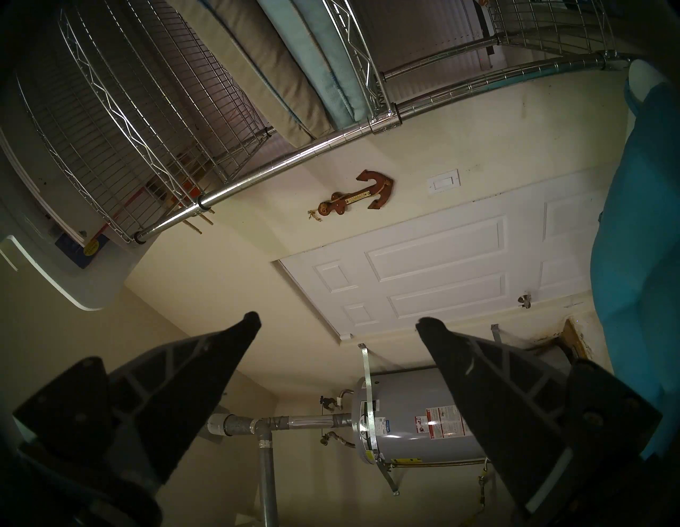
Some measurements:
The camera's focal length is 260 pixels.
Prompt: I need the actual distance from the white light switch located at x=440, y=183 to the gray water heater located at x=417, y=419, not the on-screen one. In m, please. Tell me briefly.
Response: That's roughly 1.378 m.

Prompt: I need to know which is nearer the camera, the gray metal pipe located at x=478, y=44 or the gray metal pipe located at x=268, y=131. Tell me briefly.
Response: That would be the gray metal pipe located at x=478, y=44.

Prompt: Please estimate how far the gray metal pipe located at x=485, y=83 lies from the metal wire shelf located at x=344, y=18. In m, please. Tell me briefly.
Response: Best guess: 0.198 m.

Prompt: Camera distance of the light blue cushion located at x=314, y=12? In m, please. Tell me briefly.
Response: Maybe 0.297 m.

